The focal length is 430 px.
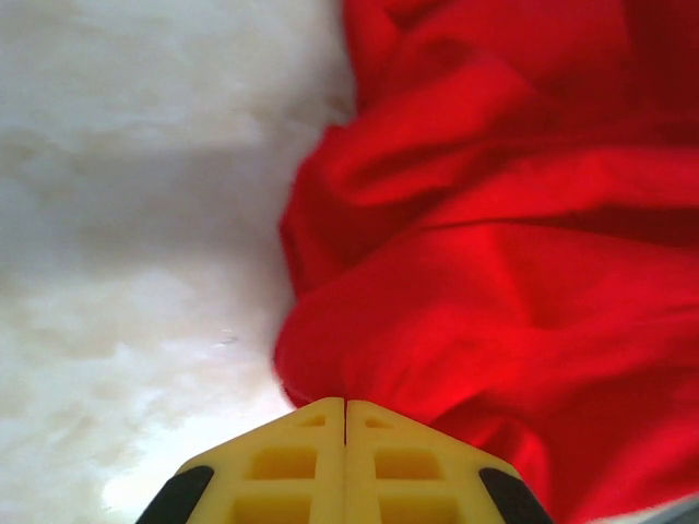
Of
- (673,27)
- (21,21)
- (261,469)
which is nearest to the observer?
(261,469)

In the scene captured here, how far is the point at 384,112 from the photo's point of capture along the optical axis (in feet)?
0.52

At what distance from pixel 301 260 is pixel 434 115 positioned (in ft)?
0.25

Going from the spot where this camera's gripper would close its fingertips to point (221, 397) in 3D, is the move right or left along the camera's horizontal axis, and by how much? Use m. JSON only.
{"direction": "left", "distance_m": 0.054}

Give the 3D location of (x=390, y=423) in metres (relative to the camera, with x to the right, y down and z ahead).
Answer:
(0.009, 0.029, 0.080)

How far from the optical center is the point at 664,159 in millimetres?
136

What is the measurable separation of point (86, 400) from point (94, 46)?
141mm

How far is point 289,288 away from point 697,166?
0.16 meters

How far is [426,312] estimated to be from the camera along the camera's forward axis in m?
0.12

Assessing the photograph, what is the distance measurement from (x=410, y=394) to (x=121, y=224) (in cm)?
13.3

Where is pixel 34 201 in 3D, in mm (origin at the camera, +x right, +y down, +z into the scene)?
(-118, -25, 163)

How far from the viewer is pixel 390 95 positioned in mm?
165

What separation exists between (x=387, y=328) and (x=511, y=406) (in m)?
0.06

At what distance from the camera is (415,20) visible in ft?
0.64

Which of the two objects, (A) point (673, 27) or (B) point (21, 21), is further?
(A) point (673, 27)

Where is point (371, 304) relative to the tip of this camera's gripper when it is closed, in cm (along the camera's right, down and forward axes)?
(0.8, -2.3, 3.7)

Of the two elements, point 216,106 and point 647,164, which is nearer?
point 647,164

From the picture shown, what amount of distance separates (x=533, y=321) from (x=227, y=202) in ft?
0.43

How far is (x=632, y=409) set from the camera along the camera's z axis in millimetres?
138

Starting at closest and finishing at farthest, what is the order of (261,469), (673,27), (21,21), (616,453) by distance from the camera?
1. (261,469)
2. (616,453)
3. (21,21)
4. (673,27)

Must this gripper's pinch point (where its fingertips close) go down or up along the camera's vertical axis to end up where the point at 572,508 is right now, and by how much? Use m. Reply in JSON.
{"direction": "down", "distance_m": 0.041}

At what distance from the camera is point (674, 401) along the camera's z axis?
136 millimetres

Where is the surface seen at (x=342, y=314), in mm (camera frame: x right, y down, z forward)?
(0, 15, 133)

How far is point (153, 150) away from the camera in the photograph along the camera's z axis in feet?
0.58

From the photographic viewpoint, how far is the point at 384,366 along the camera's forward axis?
0.12 meters

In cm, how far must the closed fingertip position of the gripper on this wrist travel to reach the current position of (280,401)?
11.2
